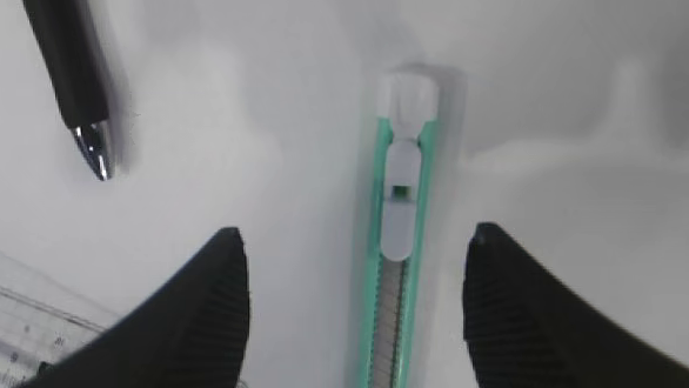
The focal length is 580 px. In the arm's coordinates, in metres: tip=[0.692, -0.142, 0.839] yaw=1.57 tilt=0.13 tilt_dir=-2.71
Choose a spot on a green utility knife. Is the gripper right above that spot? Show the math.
Green utility knife: at (408, 99)
Spot straight below the gripper: (356, 164)
Gap right in the picture: about 0.014 m
Gap up in the picture: about 0.022 m
Picture right, in the arm's axes = (cos(yaw), sin(yaw)) = (cos(1.57), sin(1.57)) = (0.001, 1.000)
Picture up, in the arm's axes = (-sin(yaw), cos(yaw)) = (-1.000, 0.001)
Move = gap right * picture right + gap up * picture up = 0.014 * (0.001, 1.000) + 0.022 * (-1.000, 0.001) = (-0.022, 0.014) m
Goal = tip + move = (0.692, -0.142) + (-0.022, 0.014) = (0.670, -0.128) m
Distance to move = sqrt((-0.022)^2 + 0.014^2) = 0.026 m
Lined up (within 0.02 m)? 0.026 >= 0.02, so no
